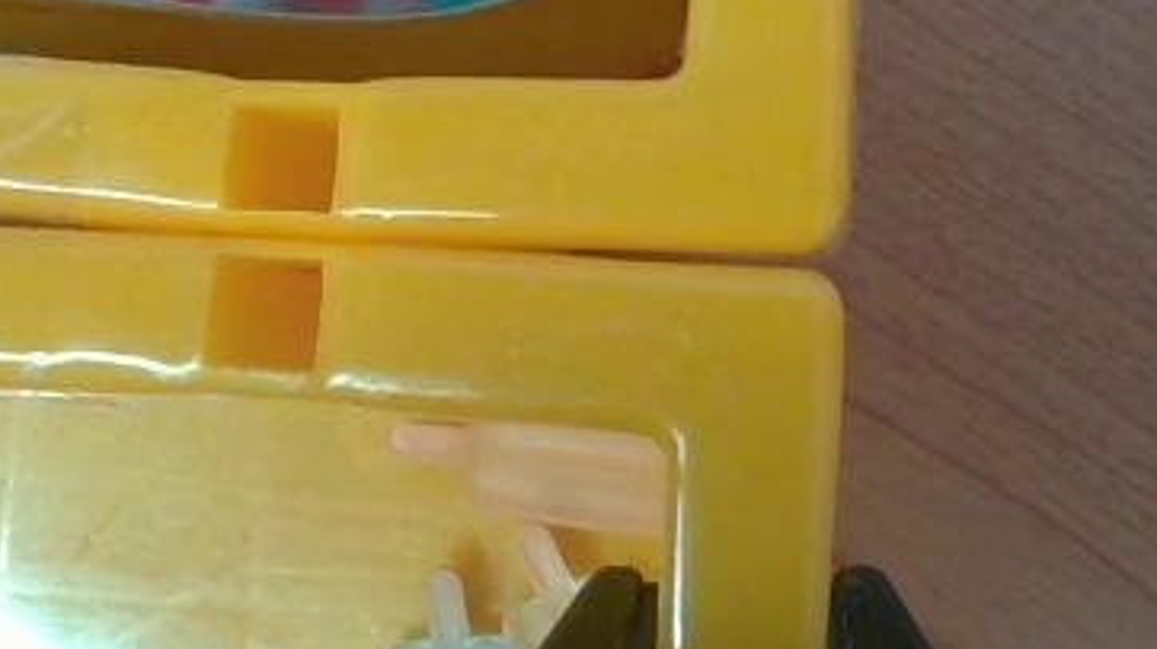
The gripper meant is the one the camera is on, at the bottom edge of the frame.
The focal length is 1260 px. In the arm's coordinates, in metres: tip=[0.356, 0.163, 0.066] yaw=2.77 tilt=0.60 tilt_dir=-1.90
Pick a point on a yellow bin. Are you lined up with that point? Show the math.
Yellow bin: at (65, 493)
Spot straight below the gripper: (744, 639)
Gap right in the image ≈ -0.081 m
Gap up in the image ≈ 0.006 m
Image right, in the arm's axes = (cos(yaw), sin(yaw)) = (cos(2.77), sin(2.77)) = (-0.932, 0.363)
Image up, in the arm's axes = (-sin(yaw), cos(yaw)) = (-0.363, -0.932)
Move = gap right × image right + gap up × image up = -0.081 × (-0.932, 0.363) + 0.006 × (-0.363, -0.932) = (0.073, -0.035) m
Target = tip + move = (0.356, 0.163) + (0.073, -0.035) = (0.429, 0.128) m
Length of the move = √(0.073² + (-0.035)²) = 0.081 m
Lined up (within 0.02 m)? 0.081 ≥ 0.02, so no
